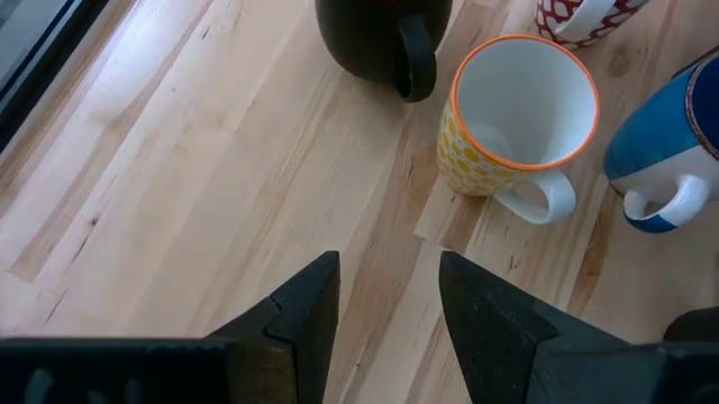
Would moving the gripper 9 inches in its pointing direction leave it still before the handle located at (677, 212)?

No

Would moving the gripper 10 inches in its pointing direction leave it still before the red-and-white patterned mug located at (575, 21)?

No

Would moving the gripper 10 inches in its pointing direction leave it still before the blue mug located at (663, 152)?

No

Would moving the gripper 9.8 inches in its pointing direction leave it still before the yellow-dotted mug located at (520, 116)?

No

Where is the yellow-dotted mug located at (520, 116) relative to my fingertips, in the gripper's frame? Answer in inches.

Right 4.2 inches; up 1.0 inches; forward 7.1 inches

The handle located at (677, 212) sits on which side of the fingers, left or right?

Right

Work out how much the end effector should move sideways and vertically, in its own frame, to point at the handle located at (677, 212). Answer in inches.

Right 7.2 inches; down 1.0 inches

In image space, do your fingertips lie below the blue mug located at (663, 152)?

Yes

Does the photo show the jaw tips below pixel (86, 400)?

No

